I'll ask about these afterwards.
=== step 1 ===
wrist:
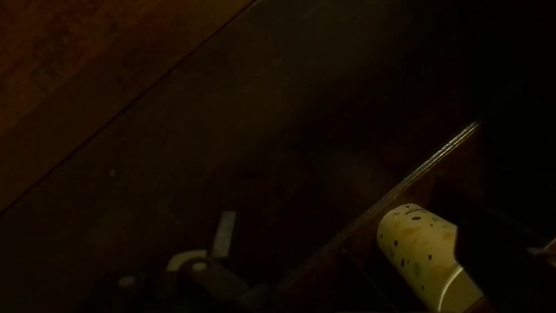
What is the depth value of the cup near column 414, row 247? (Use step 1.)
35.5 centimetres from the camera.
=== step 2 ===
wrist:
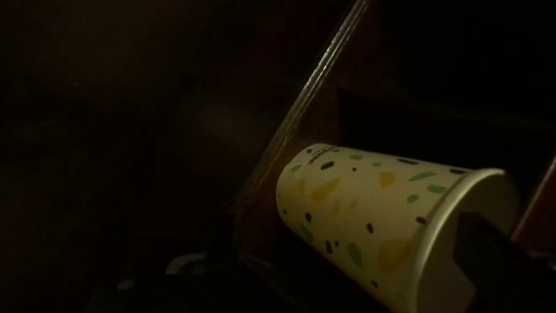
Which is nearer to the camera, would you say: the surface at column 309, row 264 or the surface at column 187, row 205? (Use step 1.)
Going with the surface at column 187, row 205.
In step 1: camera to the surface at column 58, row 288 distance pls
Around 32.6 centimetres.
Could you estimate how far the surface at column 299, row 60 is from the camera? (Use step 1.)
32.6 centimetres or so.
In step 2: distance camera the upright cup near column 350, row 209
19.5 centimetres.
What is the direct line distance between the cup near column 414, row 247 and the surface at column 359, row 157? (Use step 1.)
The distance is about 9.3 centimetres.
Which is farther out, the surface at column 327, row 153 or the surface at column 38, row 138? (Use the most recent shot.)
Probably the surface at column 327, row 153.
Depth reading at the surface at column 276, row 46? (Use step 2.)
That's 22.8 centimetres.
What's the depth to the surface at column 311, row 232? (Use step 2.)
Depth: 22.0 centimetres.
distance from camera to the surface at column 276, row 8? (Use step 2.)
Depth: 22.2 centimetres.
